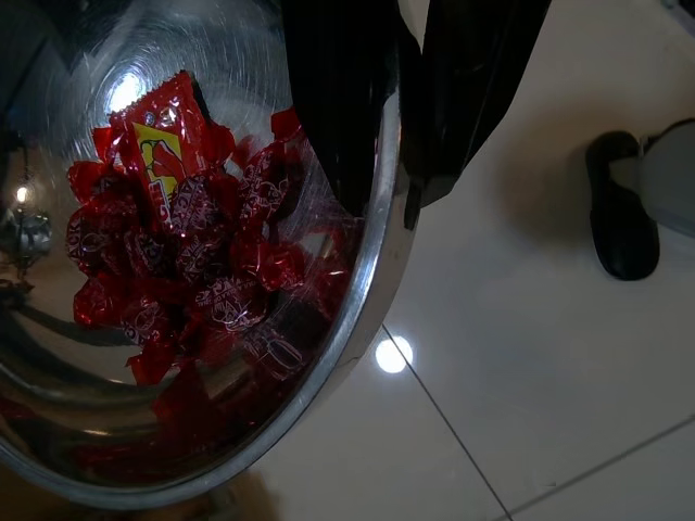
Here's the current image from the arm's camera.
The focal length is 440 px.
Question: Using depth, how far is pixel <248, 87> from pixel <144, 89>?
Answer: Close to 4.1 centimeters.

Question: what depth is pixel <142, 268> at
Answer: Pixel <142, 268> sits about 14.6 centimeters away.

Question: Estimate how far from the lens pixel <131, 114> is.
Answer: Somewhere near 15.4 centimeters.

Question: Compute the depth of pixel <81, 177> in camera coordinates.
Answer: It's about 16.1 centimeters away.

